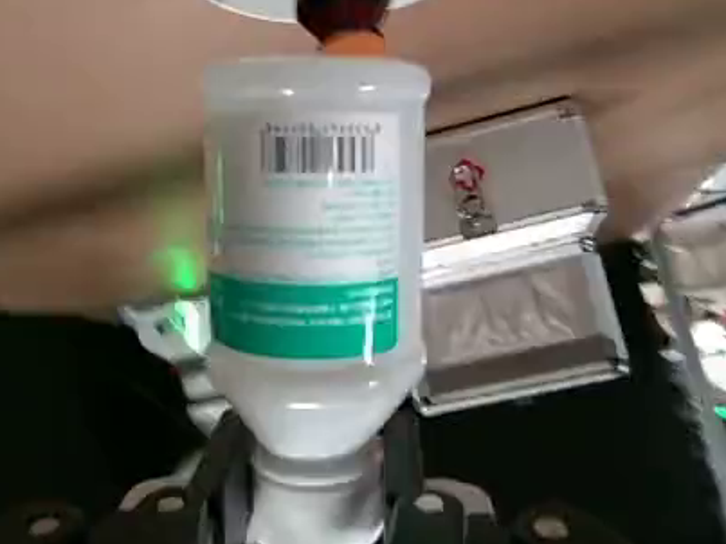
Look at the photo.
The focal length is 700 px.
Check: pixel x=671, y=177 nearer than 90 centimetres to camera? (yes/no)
No

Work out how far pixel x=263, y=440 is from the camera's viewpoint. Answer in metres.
0.140 metres

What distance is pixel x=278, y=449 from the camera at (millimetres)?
139 millimetres

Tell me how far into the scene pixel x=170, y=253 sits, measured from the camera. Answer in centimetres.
98.1 centimetres

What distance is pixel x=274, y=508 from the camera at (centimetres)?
14.3 centimetres

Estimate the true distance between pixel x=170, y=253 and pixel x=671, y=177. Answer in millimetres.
813 millimetres

